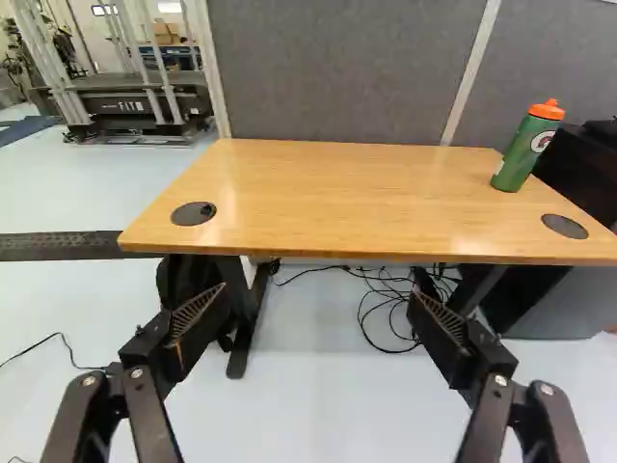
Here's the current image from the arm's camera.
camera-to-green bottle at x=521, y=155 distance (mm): 548
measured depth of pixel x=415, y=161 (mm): 738
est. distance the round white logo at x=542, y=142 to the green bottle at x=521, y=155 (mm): 46
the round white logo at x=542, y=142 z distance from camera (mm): 519
